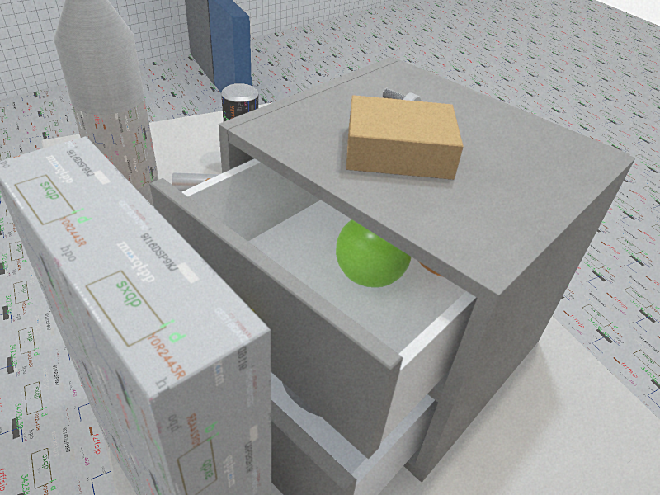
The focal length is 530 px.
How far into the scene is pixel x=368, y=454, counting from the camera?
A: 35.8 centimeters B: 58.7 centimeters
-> A: 35.8 centimeters
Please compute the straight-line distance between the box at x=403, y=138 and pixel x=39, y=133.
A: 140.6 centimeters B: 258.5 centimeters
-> B: 258.5 centimeters
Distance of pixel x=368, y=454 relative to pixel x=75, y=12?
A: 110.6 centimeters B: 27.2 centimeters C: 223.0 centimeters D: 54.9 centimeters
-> D: 54.9 centimeters
